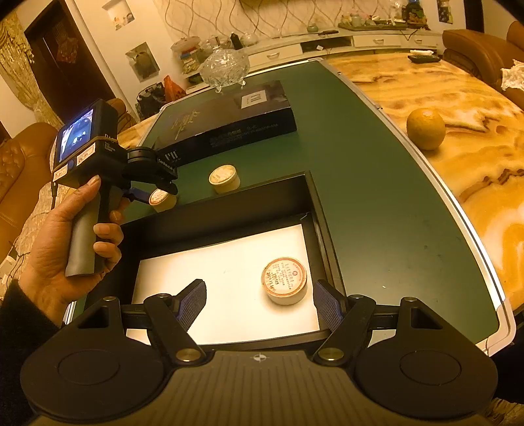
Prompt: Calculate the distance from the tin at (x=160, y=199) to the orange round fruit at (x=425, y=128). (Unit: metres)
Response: 0.405 m.

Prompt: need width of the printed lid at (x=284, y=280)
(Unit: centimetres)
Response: 4.0 cm.

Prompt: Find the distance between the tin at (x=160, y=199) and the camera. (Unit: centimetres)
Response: 34.5 cm.

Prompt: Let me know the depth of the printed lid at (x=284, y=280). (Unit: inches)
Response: 8.3 in.

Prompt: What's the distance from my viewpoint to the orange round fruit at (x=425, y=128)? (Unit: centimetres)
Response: 27.0 cm.

